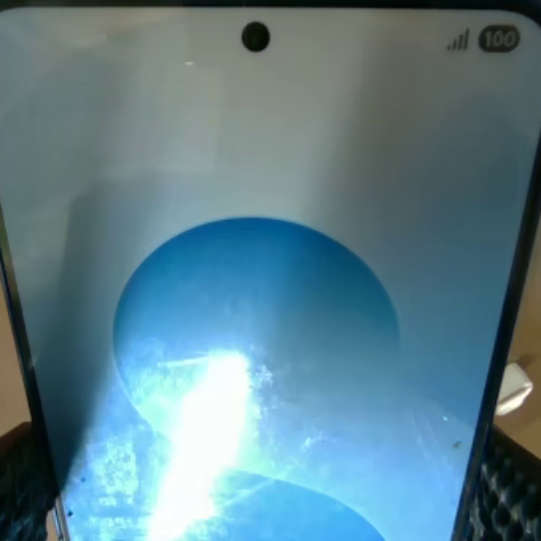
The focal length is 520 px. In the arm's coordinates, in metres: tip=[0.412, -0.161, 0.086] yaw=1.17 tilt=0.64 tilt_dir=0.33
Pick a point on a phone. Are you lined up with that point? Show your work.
Phone: pixel (264, 153)
Where the gripper would land, going straight down: (257, 454)
Gap right in the picture ≈ 0.010 m
Gap up in the picture ≈ 0.053 m
Picture right, in the arm's axes = (cos(yaw), sin(yaw)) = (cos(1.17), sin(1.17)) = (0.390, 0.921)
Picture up, in the arm's axes = (-sin(yaw), cos(yaw)) = (-0.921, 0.390)
Move = gap right × picture right + gap up × picture up = 0.010 × (0.390, 0.921) + 0.053 × (-0.921, 0.390) = (-0.045, 0.030) m
New position = tip + move = (0.412, -0.161) + (-0.045, 0.030) = (0.367, -0.131) m
Length of the move = √((-0.045)² + 0.030²) = 0.054 m
Lined up (within 0.02 m)? 0.054 ≥ 0.02, so no
